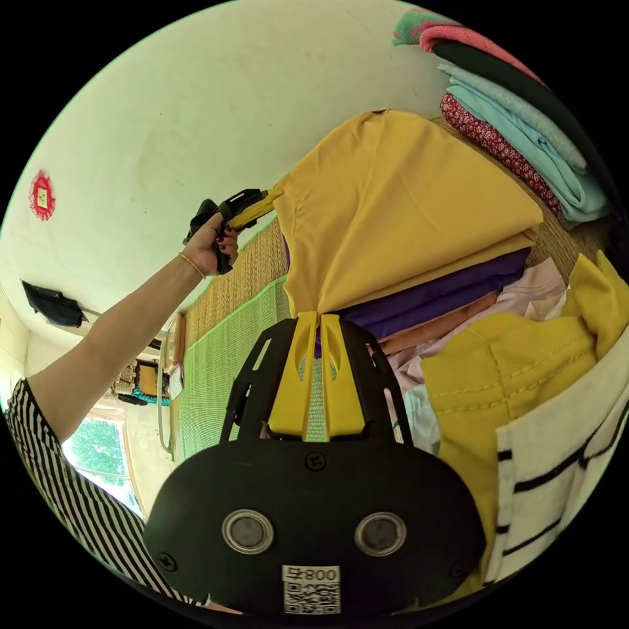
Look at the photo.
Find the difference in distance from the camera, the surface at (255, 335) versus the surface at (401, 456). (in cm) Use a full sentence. The surface at (255, 335) is more remote from the camera than the surface at (401, 456) by 33.8 centimetres.
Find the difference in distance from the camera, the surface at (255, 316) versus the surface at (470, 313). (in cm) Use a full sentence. The surface at (255, 316) is more remote from the camera than the surface at (470, 313) by 26.2 centimetres.
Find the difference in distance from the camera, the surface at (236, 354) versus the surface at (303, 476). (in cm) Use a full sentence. The surface at (236, 354) is more remote from the camera than the surface at (303, 476) by 36.9 centimetres.
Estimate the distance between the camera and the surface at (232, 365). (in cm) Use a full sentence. The estimated depth of the surface at (232, 365) from the camera is 41.1 centimetres.
